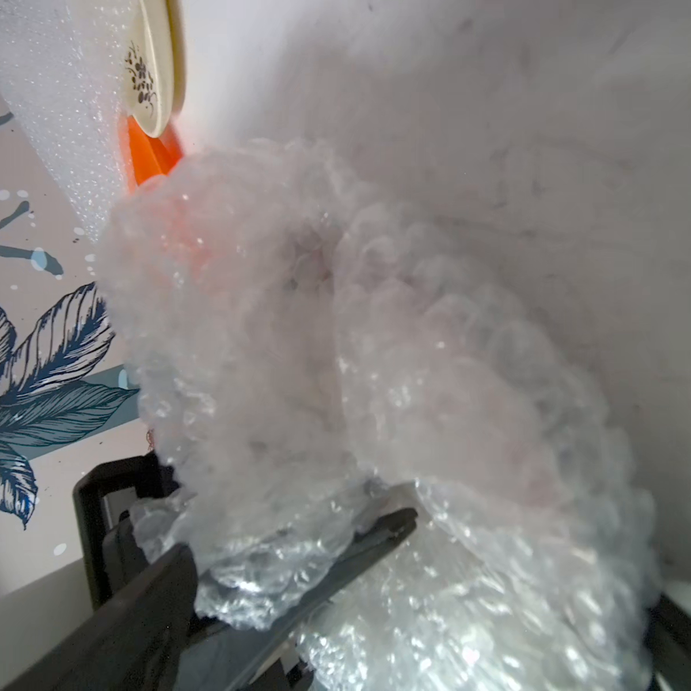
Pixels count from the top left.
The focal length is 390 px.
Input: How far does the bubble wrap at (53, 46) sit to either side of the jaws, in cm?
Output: 26.0 cm left, approximately.
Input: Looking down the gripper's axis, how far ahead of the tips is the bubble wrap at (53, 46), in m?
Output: The bubble wrap at (53, 46) is 0.293 m ahead.
